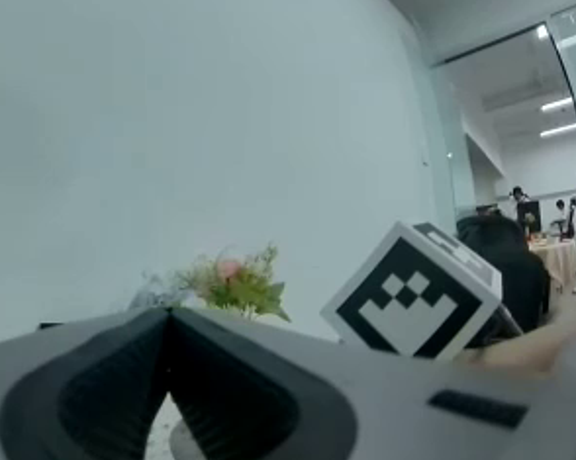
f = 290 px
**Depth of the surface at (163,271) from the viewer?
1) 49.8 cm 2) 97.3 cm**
1

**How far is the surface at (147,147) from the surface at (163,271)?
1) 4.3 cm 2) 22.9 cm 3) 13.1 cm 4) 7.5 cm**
2

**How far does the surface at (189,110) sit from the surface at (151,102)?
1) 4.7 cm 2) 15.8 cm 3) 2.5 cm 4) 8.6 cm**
4

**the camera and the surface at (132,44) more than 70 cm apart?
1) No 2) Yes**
1

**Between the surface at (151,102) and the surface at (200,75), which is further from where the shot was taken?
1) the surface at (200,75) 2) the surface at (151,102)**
1

